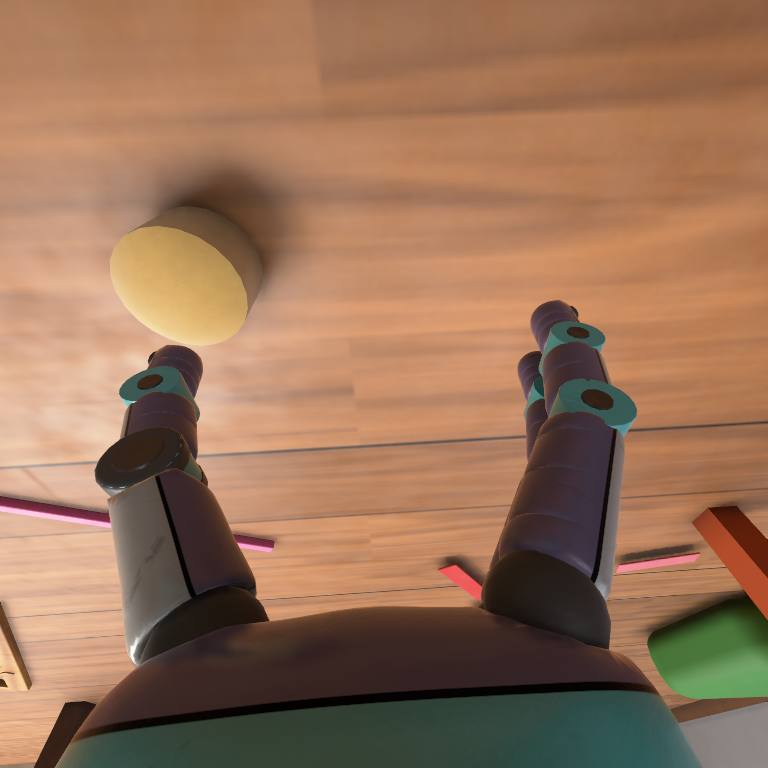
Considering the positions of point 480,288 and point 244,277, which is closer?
point 244,277

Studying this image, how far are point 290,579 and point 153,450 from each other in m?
0.56

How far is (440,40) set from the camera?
0.16 m

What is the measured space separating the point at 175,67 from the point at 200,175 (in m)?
0.04

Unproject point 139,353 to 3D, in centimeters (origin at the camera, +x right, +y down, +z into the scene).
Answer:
(-18.6, -2.3, 26.0)

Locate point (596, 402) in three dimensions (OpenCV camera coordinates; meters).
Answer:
(0.044, 0.004, 0.070)

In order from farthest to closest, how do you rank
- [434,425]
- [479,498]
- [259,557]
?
[259,557]
[479,498]
[434,425]

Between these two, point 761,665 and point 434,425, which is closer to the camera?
point 434,425

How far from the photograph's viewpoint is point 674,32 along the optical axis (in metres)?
0.16

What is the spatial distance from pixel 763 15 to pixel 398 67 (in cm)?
17.3

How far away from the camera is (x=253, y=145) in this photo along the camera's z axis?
0.597 ft

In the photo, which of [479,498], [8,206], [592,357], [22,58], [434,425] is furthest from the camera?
[479,498]

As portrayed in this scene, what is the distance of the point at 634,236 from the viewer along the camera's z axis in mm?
224

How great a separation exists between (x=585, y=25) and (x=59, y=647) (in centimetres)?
115.7

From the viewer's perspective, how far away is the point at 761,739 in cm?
152.6

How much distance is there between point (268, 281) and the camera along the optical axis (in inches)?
9.05

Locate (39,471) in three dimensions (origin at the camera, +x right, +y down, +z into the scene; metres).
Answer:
(-0.344, 0.087, 0.342)

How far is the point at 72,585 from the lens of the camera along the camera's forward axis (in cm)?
51.2

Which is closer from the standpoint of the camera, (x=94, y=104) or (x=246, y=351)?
(x=94, y=104)

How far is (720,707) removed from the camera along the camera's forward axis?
1.70 metres

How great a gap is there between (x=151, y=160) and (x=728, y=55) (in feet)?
0.98

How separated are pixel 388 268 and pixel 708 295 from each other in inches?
9.47

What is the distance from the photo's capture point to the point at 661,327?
0.890 feet
